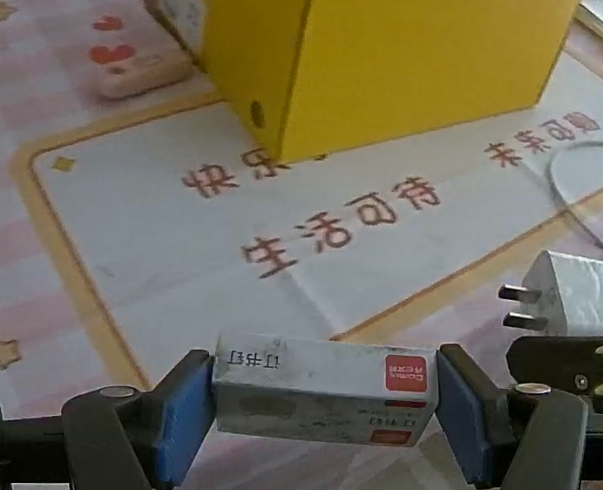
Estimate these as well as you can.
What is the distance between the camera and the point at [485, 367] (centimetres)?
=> Maybe 35.0 centimetres.
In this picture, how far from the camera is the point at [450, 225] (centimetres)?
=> Looks like 37.7 centimetres.
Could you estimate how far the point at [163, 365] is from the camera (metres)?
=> It's 0.282 metres away.
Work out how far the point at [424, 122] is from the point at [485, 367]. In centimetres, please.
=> About 17.1 centimetres, straight-line.
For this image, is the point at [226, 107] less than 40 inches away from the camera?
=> yes
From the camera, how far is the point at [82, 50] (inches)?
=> Looks like 17.4 inches.
